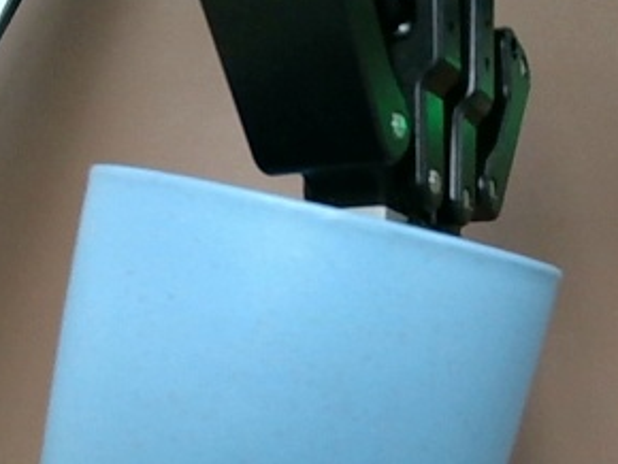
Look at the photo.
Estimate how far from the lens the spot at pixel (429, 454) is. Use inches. about 4.3 in
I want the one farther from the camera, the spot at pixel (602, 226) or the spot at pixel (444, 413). the spot at pixel (602, 226)
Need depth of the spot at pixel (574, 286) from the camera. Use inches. about 23.6 in
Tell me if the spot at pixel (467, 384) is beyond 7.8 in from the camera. no
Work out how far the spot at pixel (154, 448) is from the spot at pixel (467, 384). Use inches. about 1.7 in
